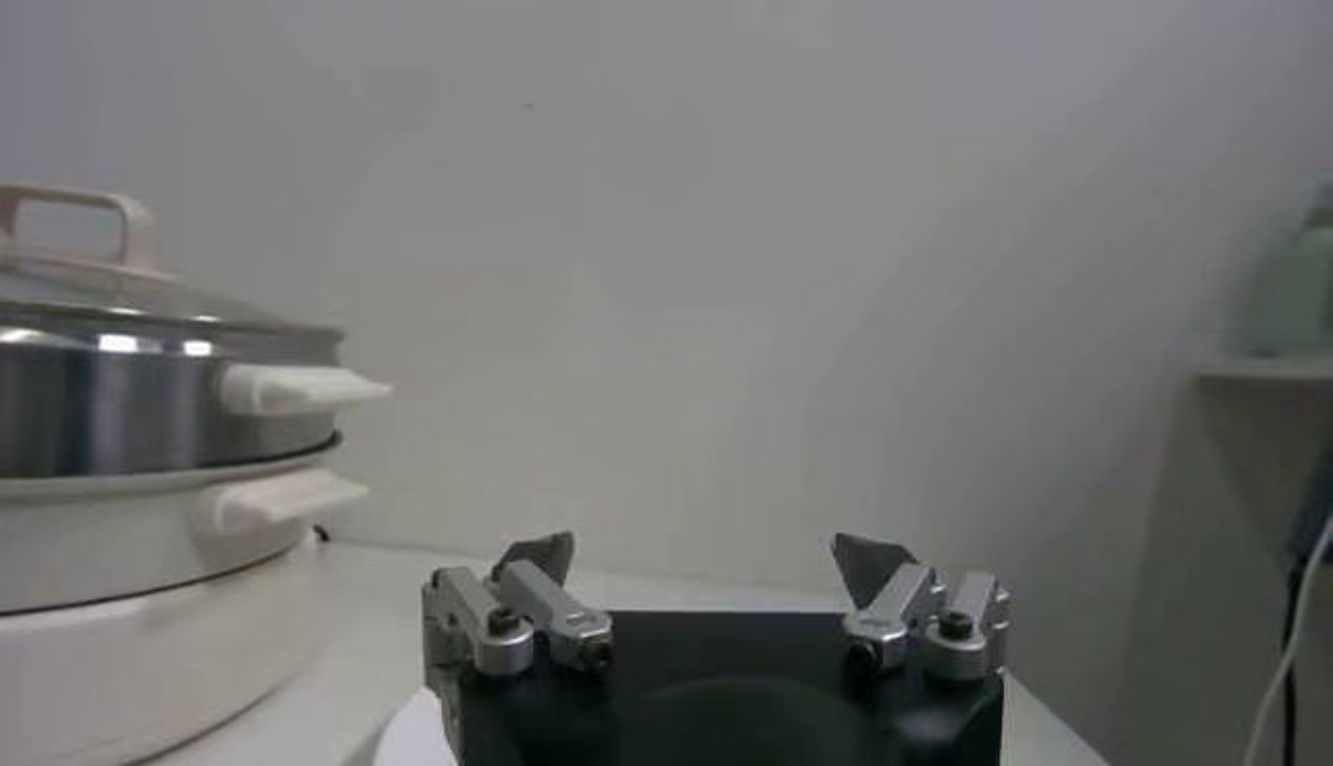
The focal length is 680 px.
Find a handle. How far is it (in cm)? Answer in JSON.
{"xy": [246, 506], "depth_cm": 33.3}
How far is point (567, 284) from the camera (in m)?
0.693
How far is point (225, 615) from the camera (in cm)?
36.0
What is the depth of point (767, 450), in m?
0.712
